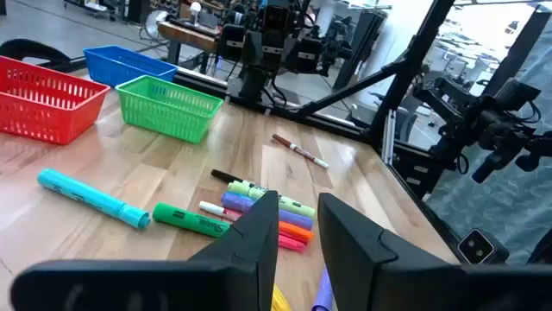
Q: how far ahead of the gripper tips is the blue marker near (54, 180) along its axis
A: Estimated 6.5 inches.
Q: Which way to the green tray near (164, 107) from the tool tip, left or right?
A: Left!
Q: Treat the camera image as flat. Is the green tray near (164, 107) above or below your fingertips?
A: The green tray near (164, 107) appears above the fingertips in the camera image.
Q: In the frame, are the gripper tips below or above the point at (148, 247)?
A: The gripper tips appear above the point at (148, 247) in the frame.
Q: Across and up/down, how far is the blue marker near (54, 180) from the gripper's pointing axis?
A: It's 9.6 inches to the left and 2.5 inches down.
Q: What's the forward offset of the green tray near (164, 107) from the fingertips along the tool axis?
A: 13.6 inches along the approach axis.
